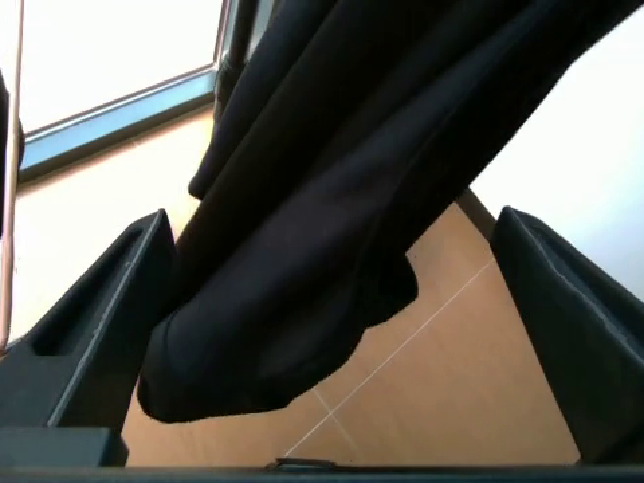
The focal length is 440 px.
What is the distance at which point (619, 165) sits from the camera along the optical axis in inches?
43.81

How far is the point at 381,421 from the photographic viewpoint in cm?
116.5

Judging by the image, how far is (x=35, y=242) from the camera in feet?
3.278

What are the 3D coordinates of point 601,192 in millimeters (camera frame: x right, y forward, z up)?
(747, 1180, 131)

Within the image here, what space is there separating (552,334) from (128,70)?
115.9cm

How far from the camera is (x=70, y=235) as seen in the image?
1.032 metres

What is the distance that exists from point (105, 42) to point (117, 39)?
1.12 inches

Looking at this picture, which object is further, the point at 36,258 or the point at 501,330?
the point at 501,330

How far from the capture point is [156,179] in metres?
1.153

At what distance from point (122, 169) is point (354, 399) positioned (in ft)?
2.852

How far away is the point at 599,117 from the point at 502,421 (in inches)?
34.51

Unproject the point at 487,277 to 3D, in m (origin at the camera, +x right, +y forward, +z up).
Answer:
(0.552, 1.469, -0.119)

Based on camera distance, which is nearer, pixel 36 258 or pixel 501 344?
pixel 36 258

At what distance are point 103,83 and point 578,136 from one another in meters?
1.209

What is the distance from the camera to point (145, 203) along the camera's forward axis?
1125 mm

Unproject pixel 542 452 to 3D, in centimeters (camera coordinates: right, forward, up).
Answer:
(65.5, 129.9, -62.9)

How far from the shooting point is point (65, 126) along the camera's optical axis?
3.409ft

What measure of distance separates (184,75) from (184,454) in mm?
978

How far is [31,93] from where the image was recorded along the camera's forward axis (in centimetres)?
91.0

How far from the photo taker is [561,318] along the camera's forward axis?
0.449 ft
